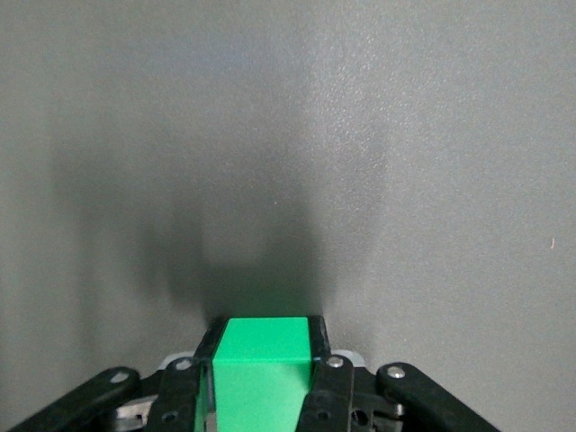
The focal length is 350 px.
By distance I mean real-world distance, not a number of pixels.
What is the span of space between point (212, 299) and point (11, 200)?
94mm

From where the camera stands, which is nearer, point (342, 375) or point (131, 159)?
point (342, 375)

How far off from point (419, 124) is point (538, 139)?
5.1 centimetres

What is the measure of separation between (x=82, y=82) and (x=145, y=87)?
2.6 centimetres

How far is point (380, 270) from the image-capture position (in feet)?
0.497

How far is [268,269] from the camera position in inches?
5.96

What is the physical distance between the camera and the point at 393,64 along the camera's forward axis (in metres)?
0.140

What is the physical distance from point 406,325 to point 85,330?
14.3 centimetres

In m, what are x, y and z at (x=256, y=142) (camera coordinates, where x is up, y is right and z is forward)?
(0.032, -0.014, 0.144)

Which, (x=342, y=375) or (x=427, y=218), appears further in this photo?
(x=427, y=218)

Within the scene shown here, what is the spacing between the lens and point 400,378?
10.6cm

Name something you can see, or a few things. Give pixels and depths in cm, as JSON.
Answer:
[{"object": "green cube", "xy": [261, 369], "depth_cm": 12.1}]

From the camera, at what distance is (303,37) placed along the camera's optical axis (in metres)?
0.139

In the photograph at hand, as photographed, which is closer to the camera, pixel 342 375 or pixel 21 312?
pixel 342 375

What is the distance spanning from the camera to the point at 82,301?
152 mm

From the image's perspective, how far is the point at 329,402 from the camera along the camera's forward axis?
90 mm

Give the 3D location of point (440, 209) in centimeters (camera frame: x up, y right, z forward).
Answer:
(0.5, 6.4, 14.8)

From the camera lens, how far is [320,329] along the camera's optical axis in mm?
144
